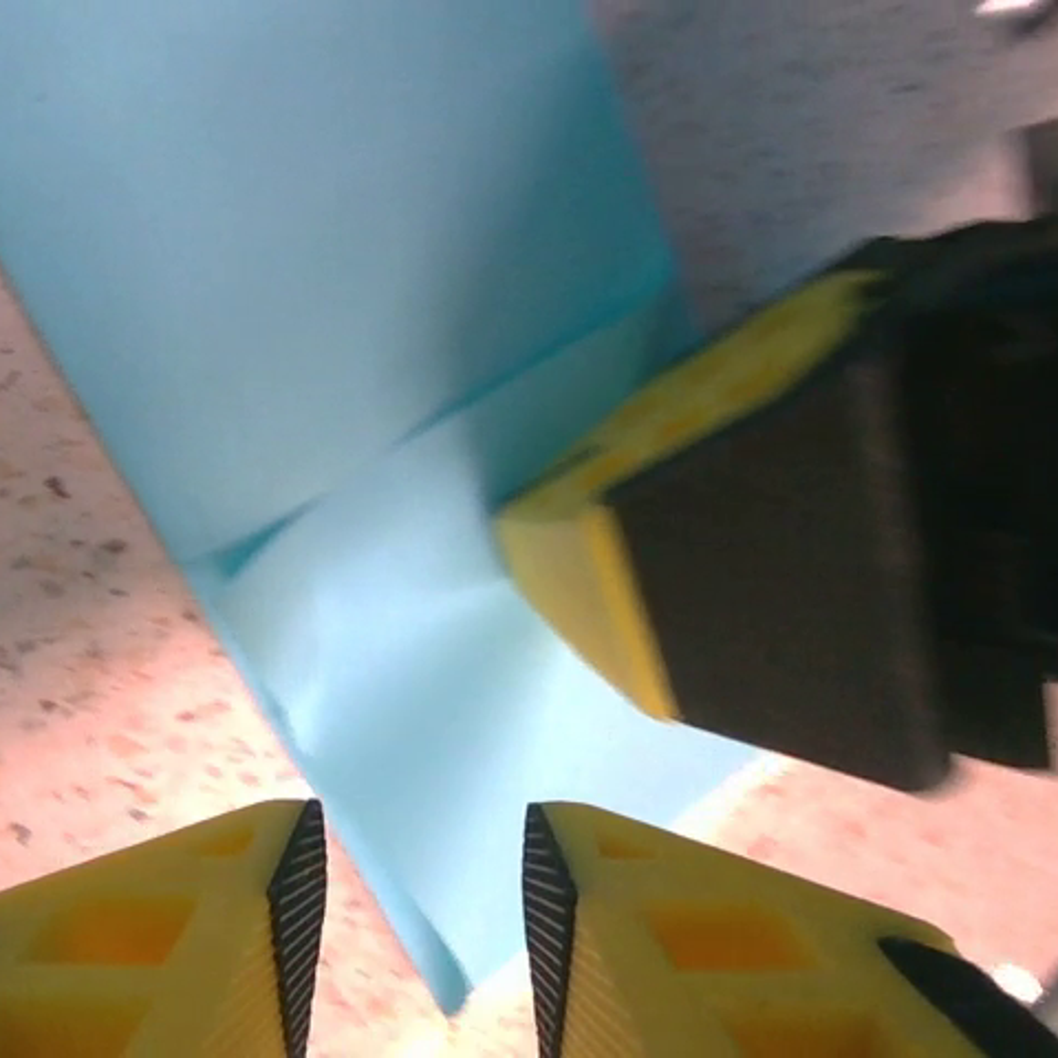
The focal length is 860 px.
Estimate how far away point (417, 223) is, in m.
0.134
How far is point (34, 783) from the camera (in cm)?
12.9
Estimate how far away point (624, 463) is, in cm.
11.7
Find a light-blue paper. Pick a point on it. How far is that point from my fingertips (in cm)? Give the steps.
Where the fingertips would meet: pixel (423, 843), depth ≈ 9.3 cm
Light-blue paper: pixel (336, 258), depth ≈ 13.0 cm
Ahead = object depth − fingertip depth = 13.0 − 9.3 = 3.7 cm
Right of the fingertips ≈ -1.3 cm
Down from the fingertips ≈ -7.5 cm
Distance = √(ahead² + right² + down²) = √(3.7² + (-1.3)² + (-7.5)²) = 8.5 cm
